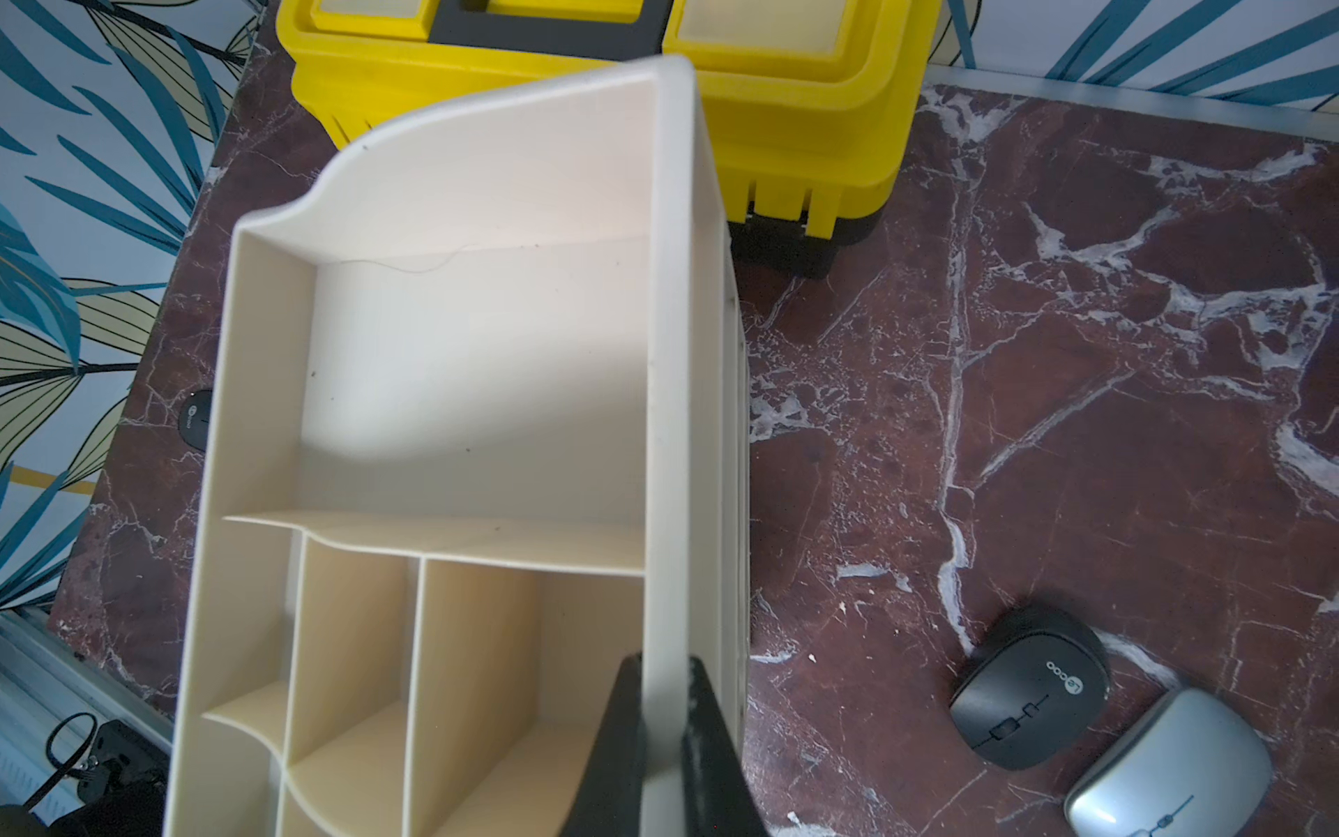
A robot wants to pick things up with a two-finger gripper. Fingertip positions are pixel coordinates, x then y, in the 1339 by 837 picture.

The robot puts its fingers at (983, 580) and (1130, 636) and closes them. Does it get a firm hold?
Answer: No

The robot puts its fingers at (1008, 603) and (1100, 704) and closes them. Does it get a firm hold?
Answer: Yes

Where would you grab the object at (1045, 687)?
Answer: [[926, 684], [1078, 755]]

